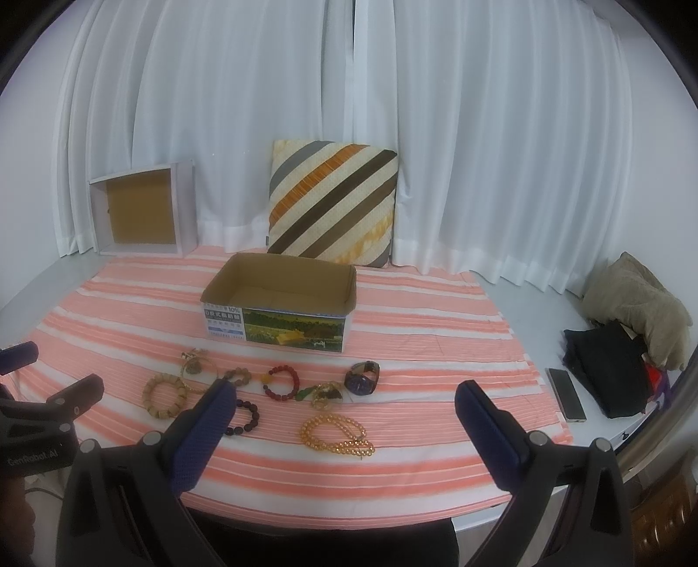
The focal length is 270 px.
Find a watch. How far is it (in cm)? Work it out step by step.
Pixel: (362, 378)
Edges: (345, 374), (377, 381)
Span in pixels = sqrt((377 - 345)^2 + (381 - 374)^2) = 33 px
Real span ≈ 5.2 cm
Depth = focal length * real span / span in pixels = 270 * 5.2 / 33 = 42.5 cm
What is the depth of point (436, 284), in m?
0.782
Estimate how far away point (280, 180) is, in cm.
72.7
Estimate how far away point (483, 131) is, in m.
0.618
